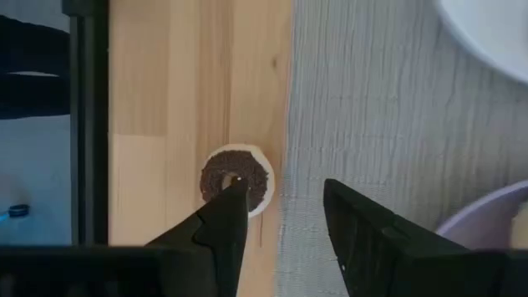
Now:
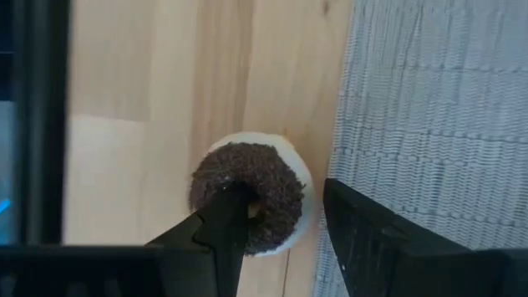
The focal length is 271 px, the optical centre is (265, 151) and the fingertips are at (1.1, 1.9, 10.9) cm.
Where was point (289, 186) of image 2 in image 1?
[259, 173]
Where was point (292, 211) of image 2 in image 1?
[261, 187]
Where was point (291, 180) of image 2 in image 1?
[260, 170]
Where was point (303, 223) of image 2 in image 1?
[268, 195]
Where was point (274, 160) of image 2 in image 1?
[250, 159]
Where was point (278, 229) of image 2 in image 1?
[254, 198]
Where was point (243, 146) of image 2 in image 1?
[232, 152]
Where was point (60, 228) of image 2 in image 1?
[107, 221]
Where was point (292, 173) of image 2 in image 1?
[261, 166]
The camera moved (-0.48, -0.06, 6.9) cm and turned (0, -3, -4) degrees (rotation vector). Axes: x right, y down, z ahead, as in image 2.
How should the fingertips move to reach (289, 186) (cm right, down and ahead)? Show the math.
Same point in image 1: (259, 173)
Lens distortion: small
Without the rotation = (259, 173) rotated by (0, 3, 4) degrees = (272, 173)
Disparity in x = 272 − 289 = -17 px
Pixels from centre = 272 − 265 = 7 px
Depth = (focal length × move right − pixels from centre × move ahead) ÷ disparity = (271 × (-0.48) − 7 × 6.9) ÷ (-17) = (-130.08 − 48.3) ÷ (-17) = -178.38 ÷ (-17) = 10.5 cm
Right of the camera = (x − centre x) × depth ÷ focal length = (289 − 265) × 10.5 ÷ 271 = 0.9 cm
Down from the camera = (y − centre y) × depth ÷ focal length = (186 − 151) × 10.5 ÷ 271 = 1.4 cm
Offset = (right, down, depth) − fingertips = (0.9, 1.4, 10.5) − (1.1, 1.9, 10.9) = (-0.2, -0.5, -0.4) cm
Would closing now pinch that exact spot? yes
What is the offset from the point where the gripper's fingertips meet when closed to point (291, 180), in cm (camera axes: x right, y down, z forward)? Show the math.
Same point in image 1: (260, 170)
Lens distortion: small
Without the rotation = (260, 170) rotated by (0, 3, 4) degrees = (273, 170)
Disparity in x = 273 − 291 = -18 px
Pixels from centre = 273 − 265 = 8 px
Depth = (focal length × move right − pixels from centre × move ahead) ÷ disparity = (271 × (-0.48) − 8 × 6.9) ÷ (-18) = (-130.08 − 55.2) ÷ (-18) = -185.28 ÷ (-18) = 10.3 cm
Right of the camera = (x − centre x) × depth ÷ focal length = (291 − 265) × 10.3 ÷ 271 = 1.0 cm
Down from the camera = (y − centre y) × depth ÷ focal length = (180 − 151) × 10.3 ÷ 271 = 1.1 cm
Offset = (right, down, depth) − fingertips = (1.0, 1.1, 10.3) − (1.1, 1.9, 10.9) = (-0.1, -0.8, -0.6) cm
Would closing now pinch that exact spot? yes
